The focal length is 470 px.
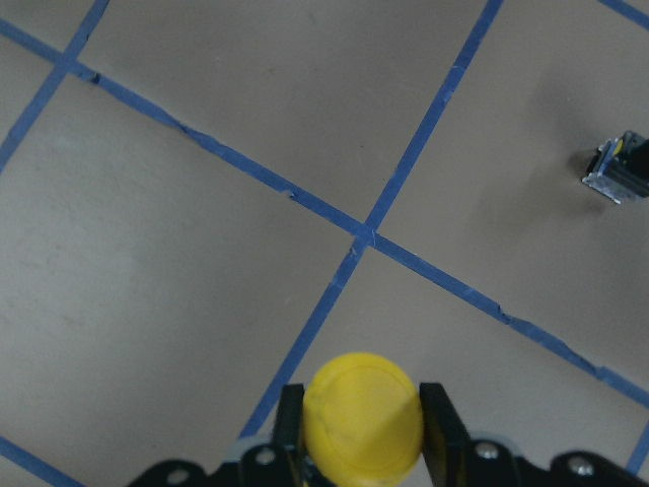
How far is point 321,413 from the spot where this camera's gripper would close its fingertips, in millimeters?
26

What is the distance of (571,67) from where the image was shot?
334 millimetres

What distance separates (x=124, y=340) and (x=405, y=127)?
0.242 metres

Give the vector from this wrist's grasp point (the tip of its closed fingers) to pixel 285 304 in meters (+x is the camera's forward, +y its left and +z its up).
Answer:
(0.163, 0.040, 0.017)

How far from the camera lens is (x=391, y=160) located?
0.329 m

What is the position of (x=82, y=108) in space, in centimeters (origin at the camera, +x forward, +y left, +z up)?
(32.4, 16.8, 9.4)

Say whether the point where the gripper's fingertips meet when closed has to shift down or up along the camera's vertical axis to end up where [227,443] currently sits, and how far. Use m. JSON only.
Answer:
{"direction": "down", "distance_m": 0.077}

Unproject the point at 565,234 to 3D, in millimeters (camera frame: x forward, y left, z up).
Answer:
(330, -168, 7)

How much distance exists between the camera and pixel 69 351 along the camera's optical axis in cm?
31.7

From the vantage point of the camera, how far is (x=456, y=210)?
0.329 metres

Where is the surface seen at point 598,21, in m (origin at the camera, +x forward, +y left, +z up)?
(0.335, -0.195, 0.160)

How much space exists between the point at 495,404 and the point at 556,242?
0.120 meters

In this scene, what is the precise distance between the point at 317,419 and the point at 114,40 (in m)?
0.306

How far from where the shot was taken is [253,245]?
0.324m

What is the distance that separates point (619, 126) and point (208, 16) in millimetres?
300

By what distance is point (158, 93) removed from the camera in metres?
0.326

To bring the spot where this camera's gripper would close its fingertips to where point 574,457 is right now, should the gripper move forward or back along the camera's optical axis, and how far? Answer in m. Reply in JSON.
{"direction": "back", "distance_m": 0.055}

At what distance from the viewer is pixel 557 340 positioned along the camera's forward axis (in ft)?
1.075

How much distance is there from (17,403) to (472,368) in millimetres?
309

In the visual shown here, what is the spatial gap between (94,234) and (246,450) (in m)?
0.254

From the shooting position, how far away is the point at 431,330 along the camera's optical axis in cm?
32.6

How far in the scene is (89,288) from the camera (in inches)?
12.57
